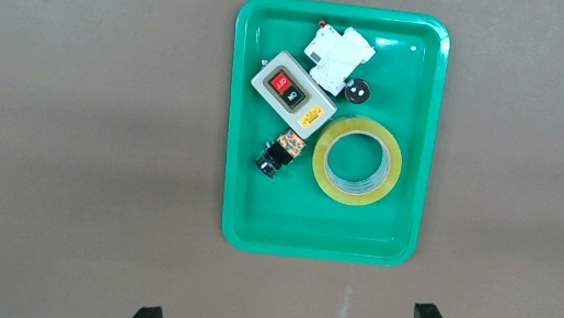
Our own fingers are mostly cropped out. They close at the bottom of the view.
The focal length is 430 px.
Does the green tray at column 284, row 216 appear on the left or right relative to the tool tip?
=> Left.
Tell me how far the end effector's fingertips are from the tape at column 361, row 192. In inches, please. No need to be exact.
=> Approx. 15 in.
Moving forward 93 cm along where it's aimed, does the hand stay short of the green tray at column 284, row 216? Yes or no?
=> No.
